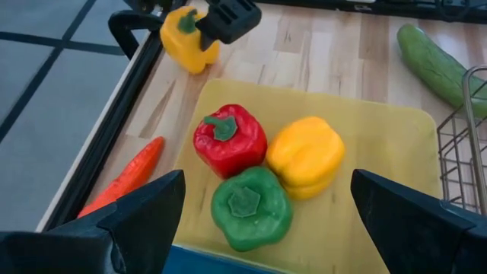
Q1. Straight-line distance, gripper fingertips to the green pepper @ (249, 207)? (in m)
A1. Around 0.119 metres.

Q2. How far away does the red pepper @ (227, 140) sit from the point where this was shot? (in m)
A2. Around 0.249 metres.

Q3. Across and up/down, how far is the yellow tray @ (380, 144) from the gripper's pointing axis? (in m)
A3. 0.162 metres right; 0.059 metres down.

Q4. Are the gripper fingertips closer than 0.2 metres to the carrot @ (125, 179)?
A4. Nope.

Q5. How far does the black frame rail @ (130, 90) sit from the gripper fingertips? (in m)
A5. Around 0.334 metres.

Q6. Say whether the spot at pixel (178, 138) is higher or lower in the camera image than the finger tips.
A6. Higher.

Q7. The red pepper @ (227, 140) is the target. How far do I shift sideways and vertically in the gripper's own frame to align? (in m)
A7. 0.029 metres left; 0.030 metres down.

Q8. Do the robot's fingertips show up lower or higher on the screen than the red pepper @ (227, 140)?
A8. Lower.

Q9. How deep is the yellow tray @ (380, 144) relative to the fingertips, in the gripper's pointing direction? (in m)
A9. Around 0.197 metres.

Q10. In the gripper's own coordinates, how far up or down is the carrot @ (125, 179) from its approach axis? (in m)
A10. 0.091 metres down.

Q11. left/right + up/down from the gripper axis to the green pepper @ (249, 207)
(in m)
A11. 0.007 metres left; 0.077 metres down.

